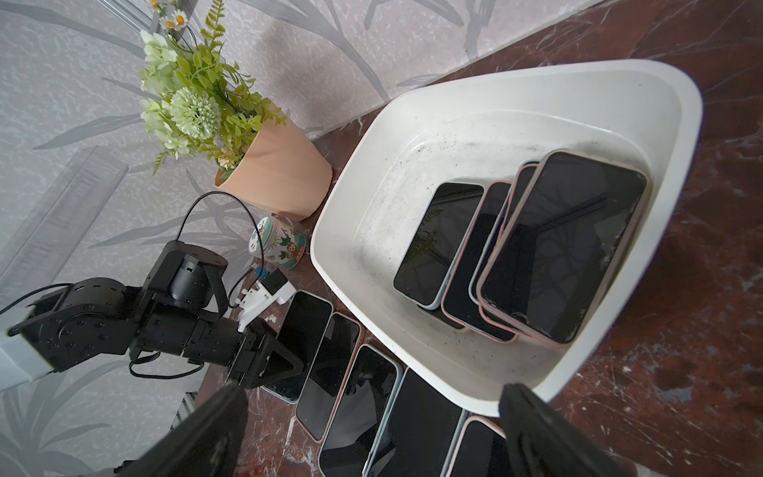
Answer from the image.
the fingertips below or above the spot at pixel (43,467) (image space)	above
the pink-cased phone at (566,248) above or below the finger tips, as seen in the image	above
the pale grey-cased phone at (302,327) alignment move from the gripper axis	0.125 meters to the left / 0.248 meters down
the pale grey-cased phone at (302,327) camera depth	0.468 meters
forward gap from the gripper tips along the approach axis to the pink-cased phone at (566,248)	0.135 meters
